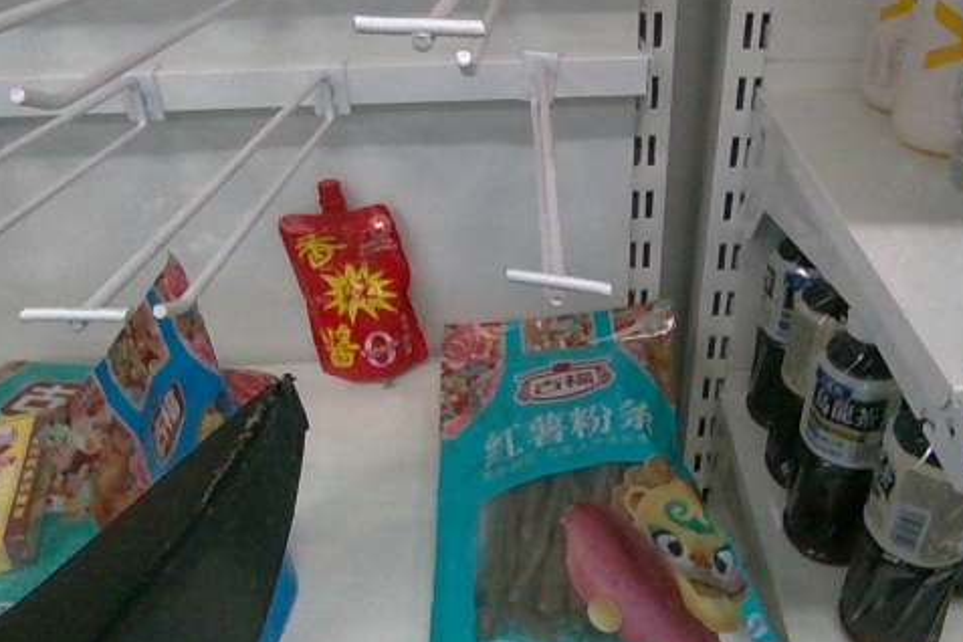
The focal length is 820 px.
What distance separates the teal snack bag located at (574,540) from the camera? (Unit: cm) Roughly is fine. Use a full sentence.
From the lens, the teal snack bag located at (574,540) is about 49cm away.
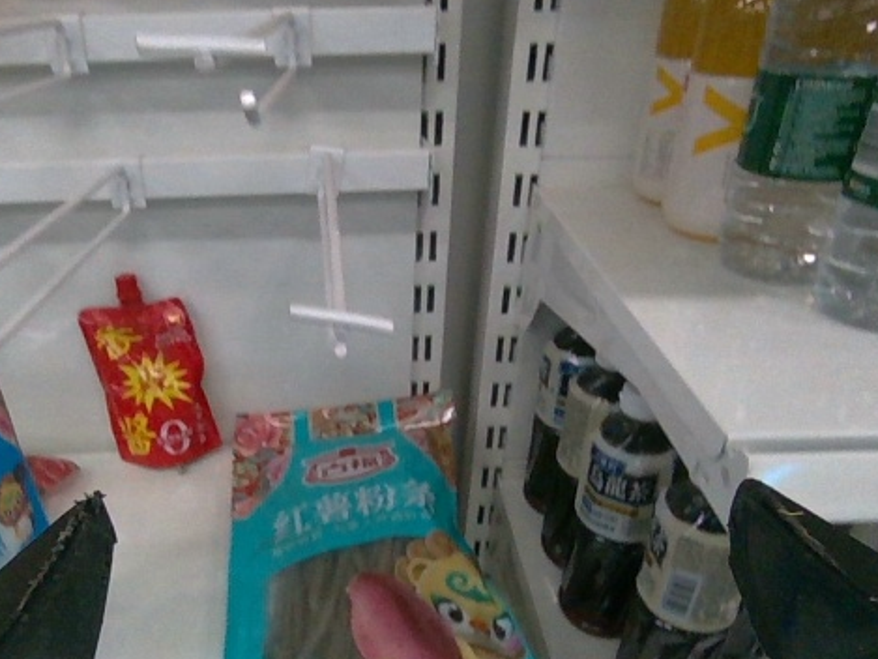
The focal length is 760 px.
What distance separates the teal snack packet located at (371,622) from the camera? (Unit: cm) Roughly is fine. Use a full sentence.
From the lens, the teal snack packet located at (371,622) is about 46cm away.
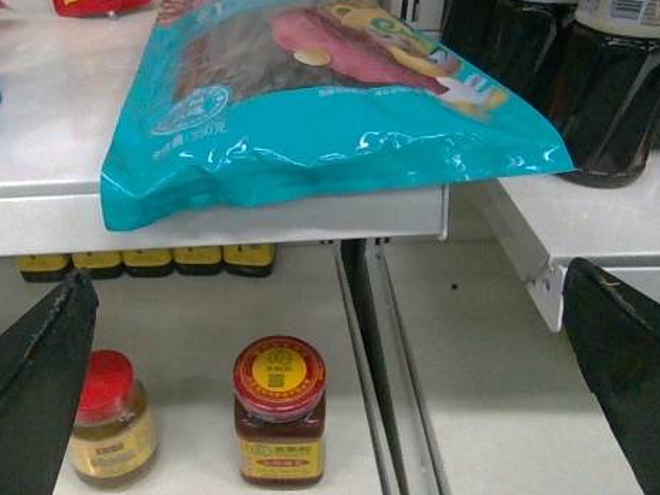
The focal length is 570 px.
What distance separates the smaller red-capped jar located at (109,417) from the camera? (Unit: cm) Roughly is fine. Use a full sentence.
From the lens, the smaller red-capped jar located at (109,417) is about 42cm away.
